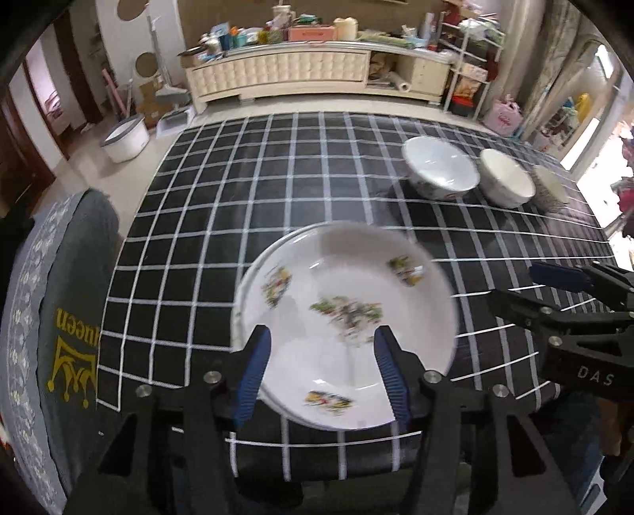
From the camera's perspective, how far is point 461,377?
8.02 inches

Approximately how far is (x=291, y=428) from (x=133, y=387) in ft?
0.606

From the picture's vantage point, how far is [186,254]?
0.879 feet

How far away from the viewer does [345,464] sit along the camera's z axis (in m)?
0.166

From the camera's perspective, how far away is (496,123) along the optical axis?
1234mm

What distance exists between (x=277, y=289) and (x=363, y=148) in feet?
0.936

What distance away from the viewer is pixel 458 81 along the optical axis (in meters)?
1.111

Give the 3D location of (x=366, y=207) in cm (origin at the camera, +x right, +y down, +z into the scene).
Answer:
(6.0, -7.5, 30.3)

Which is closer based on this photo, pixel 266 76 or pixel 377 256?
pixel 377 256

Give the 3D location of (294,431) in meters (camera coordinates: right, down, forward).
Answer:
(-0.024, 0.150, 0.182)

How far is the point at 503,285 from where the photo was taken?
254 mm

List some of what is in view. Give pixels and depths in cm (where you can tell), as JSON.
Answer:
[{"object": "black checked tablecloth", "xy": [238, 190], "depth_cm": 31.7}, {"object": "long cream cabinet", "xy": [301, 71], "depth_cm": 114.5}, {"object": "white basin", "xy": [125, 139]}]

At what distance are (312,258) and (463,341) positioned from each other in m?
0.187

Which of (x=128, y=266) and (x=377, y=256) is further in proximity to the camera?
(x=128, y=266)

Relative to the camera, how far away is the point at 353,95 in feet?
4.437

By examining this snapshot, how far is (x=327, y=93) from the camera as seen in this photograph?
4.437 ft

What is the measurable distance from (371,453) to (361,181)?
333 millimetres

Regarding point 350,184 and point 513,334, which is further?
point 350,184
